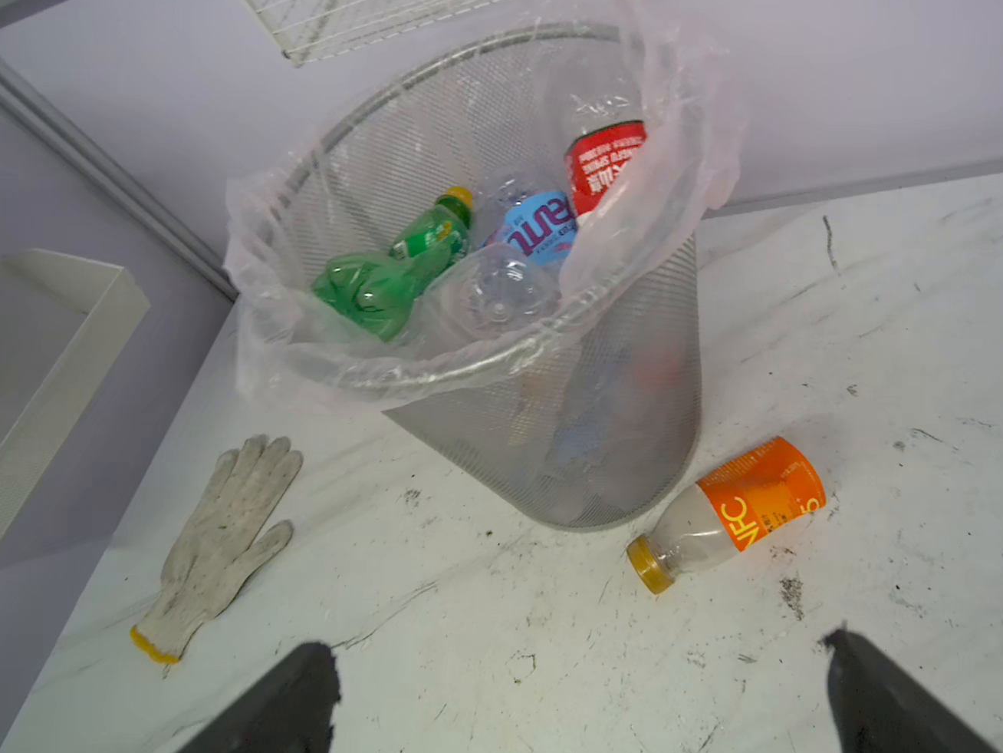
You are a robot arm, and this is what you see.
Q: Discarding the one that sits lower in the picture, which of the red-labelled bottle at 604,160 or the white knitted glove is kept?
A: the red-labelled bottle
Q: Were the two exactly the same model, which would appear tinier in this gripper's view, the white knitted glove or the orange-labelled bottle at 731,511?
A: the white knitted glove
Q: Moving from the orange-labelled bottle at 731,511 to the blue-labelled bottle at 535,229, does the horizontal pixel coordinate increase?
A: no
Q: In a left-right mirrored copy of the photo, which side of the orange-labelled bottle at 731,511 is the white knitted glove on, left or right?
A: right
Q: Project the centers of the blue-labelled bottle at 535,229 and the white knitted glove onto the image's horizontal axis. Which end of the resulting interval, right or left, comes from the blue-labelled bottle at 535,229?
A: right
